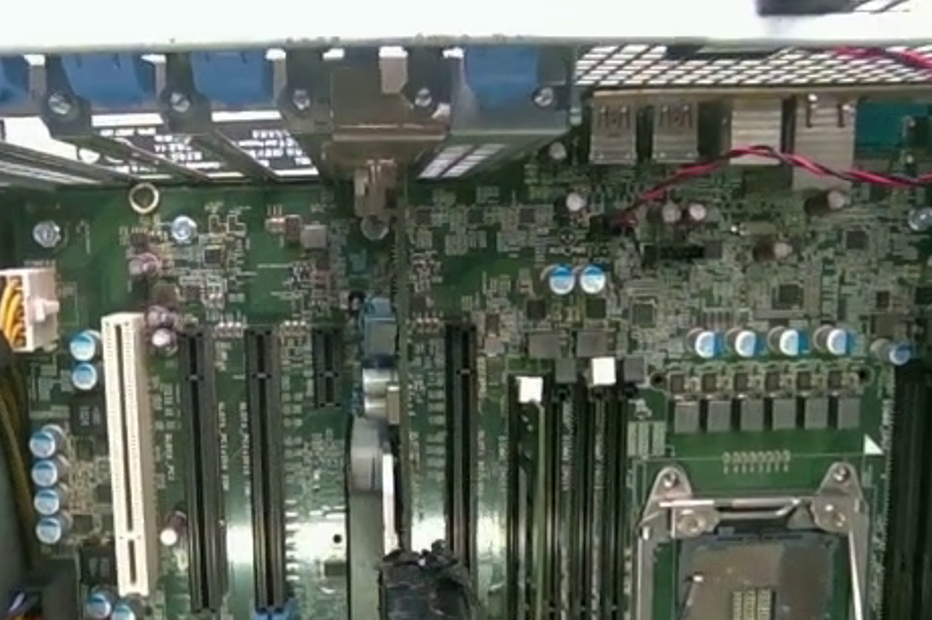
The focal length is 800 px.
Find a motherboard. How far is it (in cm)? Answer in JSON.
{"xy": [570, 388], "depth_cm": 23.9}
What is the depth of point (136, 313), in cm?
24.5
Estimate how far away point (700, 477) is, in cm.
25.4
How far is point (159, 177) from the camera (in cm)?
23.5
